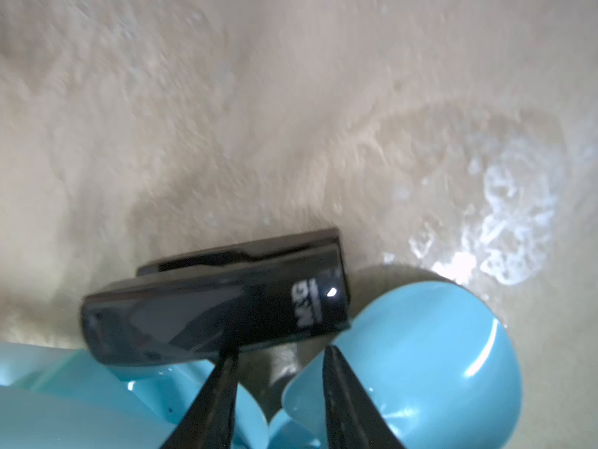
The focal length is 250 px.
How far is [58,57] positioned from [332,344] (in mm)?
180

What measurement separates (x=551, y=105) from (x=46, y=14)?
0.218 metres

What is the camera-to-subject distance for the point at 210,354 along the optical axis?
0.284 feet

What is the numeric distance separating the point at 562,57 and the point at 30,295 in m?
0.275

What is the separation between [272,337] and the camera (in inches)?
3.33

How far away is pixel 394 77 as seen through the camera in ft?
0.316

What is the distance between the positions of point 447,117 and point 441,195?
0.087 feet

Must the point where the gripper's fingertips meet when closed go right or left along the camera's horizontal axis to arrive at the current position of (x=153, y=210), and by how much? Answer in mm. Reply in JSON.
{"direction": "left", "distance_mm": 66}

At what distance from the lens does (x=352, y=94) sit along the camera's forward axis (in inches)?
3.89

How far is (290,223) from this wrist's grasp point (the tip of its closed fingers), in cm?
5.2

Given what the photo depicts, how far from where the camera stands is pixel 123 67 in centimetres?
11.2

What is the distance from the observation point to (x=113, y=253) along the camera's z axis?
5.07 inches

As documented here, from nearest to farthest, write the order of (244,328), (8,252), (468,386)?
(244,328), (468,386), (8,252)

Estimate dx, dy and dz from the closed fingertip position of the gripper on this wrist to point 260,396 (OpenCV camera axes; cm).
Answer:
(-1.4, 3.2, 3.2)

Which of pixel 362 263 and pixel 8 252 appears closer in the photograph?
pixel 362 263

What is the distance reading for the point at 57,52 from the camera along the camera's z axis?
0.116 metres

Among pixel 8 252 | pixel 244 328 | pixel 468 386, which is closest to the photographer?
pixel 244 328

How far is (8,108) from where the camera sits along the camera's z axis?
12.5 cm

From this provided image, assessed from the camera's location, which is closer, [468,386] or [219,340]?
[219,340]

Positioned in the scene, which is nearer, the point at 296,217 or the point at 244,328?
the point at 244,328

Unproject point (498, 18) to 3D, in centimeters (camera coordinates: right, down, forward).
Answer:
(6.7, -6.5, 9.0)

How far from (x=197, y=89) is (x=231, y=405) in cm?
11.7

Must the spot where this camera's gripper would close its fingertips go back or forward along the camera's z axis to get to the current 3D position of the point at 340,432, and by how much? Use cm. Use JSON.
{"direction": "back", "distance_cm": 1.8}

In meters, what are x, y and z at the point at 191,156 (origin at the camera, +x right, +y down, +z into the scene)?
(-0.050, -0.029, 0.113)

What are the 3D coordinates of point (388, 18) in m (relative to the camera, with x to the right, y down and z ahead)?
(0.032, -0.070, 0.094)

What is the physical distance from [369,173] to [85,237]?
0.150 meters

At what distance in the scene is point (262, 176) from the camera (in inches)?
4.27
